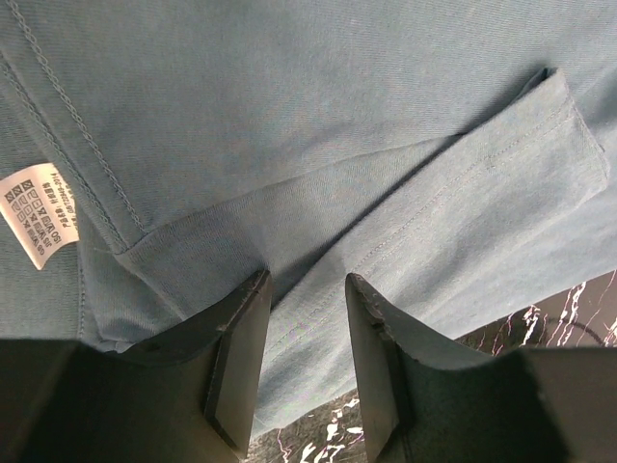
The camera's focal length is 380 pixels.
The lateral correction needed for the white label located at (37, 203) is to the left.
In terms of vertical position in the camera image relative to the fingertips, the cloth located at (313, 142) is further up.
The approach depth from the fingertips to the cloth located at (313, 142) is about 34 mm.
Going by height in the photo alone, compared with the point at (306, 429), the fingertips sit higher.
